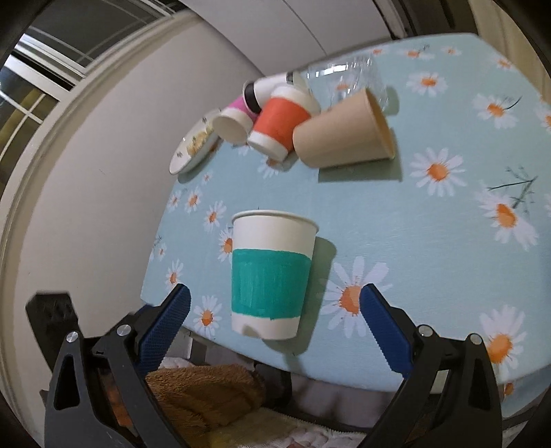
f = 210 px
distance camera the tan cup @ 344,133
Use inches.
6.1
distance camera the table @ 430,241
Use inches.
5.0
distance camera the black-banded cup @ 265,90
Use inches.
11.2
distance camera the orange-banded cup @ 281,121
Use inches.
9.0
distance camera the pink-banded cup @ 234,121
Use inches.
12.2
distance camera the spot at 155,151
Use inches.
28.2
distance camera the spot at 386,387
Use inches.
4.1
